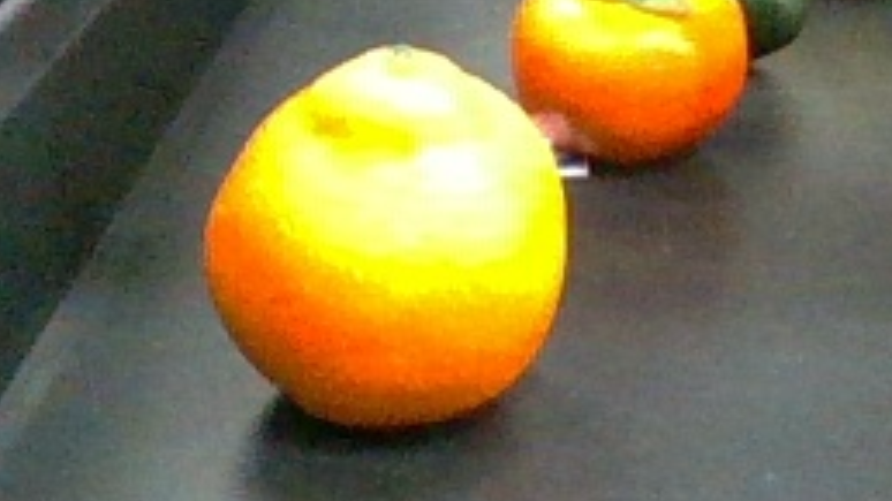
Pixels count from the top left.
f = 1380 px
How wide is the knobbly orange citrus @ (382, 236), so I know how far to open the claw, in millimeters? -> About 90 mm, judging by the image.
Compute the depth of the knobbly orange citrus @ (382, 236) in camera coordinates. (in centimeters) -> 31.3 cm.
